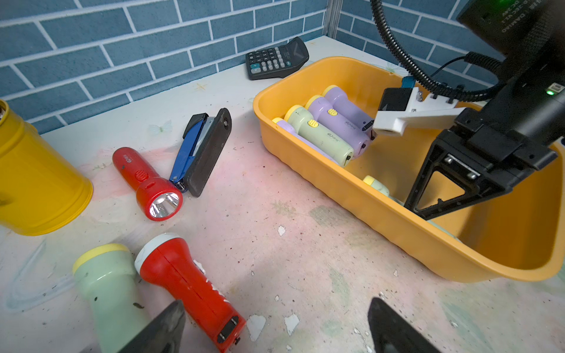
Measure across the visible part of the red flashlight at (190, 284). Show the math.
Real size ≈ 11.7 cm
Edge pixels: (146, 243), (240, 332)
Size in the image = √((240 − 146)² + (332 − 243)²) = 129 px
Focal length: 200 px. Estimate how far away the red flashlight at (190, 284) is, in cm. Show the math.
Distance from the camera = focal length × real size / size in the image = 200 × 11.7 / 129 = 18.1 cm
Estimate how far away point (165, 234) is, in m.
0.202
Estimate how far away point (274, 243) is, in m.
0.243
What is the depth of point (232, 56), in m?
0.517
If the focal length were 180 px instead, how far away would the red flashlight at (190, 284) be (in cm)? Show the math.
Distance from the camera = focal length × real size / size in the image = 180 × 11.7 / 129 = 16.3 cm
